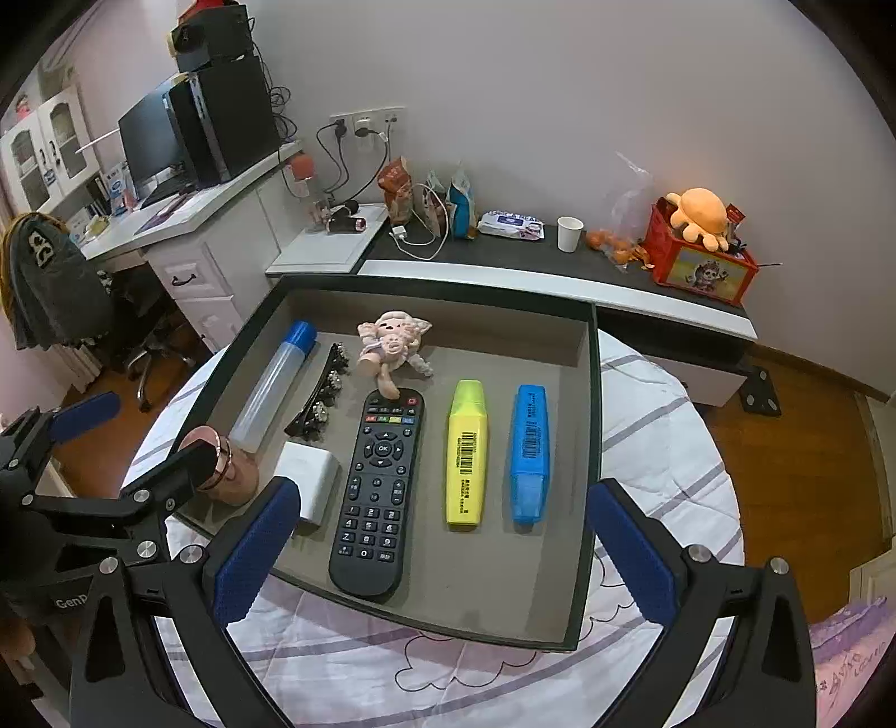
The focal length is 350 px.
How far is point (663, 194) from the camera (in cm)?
75.4
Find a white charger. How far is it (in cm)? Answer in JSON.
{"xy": [312, 469], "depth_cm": 21.2}
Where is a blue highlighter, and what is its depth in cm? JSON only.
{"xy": [530, 448], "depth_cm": 21.8}
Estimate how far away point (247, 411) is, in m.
0.24
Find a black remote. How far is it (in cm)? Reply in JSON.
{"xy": [368, 544], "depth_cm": 18.7}
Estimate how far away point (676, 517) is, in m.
0.19
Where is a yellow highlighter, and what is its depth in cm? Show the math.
Location: (468, 420)
Edges: (446, 452), (486, 453)
Size in the image = √((486 − 446)² + (453 − 452)²) = 40 px
Physical size ≈ 2.6 cm
Depth = focal length × physical size / size in the image = 350 × 2.6 / 40 = 22.8 cm
